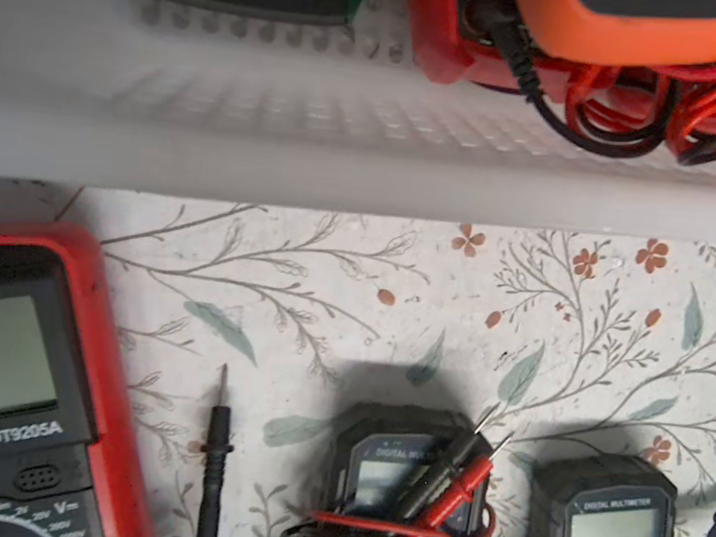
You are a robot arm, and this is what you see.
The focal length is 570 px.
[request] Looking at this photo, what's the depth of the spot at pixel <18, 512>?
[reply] about 20.6 cm
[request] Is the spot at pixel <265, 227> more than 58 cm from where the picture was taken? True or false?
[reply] false
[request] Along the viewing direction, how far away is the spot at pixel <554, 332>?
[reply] about 25.4 cm
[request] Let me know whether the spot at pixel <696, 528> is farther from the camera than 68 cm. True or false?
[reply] false
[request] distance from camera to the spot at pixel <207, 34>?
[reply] about 22.1 cm
